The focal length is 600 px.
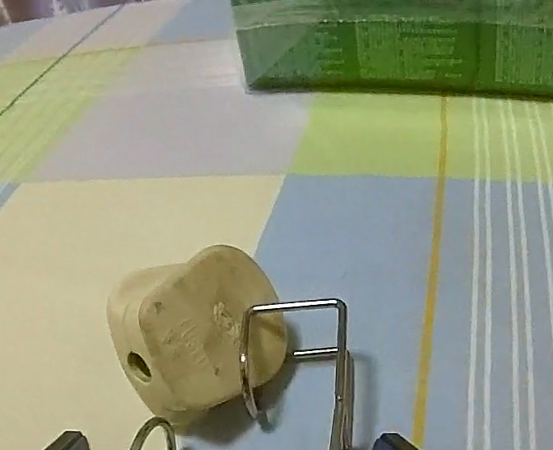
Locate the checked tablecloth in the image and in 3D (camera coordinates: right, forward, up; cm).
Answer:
(514, 256), at (9.0, 21.8, -1.0)

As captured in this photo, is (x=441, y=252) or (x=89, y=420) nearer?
(x=89, y=420)

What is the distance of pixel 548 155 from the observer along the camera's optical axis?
0.867 feet

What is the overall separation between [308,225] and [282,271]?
0.03 metres

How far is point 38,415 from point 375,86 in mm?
237

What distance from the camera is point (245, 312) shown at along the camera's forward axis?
17.7 cm

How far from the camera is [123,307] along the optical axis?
165mm

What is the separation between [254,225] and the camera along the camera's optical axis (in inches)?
9.90

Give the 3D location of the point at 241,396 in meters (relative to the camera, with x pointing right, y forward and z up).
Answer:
(-0.011, 0.185, -0.053)

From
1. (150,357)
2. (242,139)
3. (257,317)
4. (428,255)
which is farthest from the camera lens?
(242,139)

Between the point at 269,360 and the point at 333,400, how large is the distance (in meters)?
0.02

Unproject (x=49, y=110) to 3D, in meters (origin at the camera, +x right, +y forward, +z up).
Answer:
(-0.146, 0.372, 0.077)

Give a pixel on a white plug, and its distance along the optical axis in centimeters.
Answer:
(183, 337), 16.2 centimeters

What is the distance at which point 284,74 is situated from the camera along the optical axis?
33.0 cm

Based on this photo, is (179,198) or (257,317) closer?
(257,317)

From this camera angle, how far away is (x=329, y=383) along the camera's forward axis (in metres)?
0.19

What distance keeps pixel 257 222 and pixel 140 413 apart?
0.10 m

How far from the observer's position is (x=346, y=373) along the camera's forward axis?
18.8 cm

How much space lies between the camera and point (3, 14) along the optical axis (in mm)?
1404
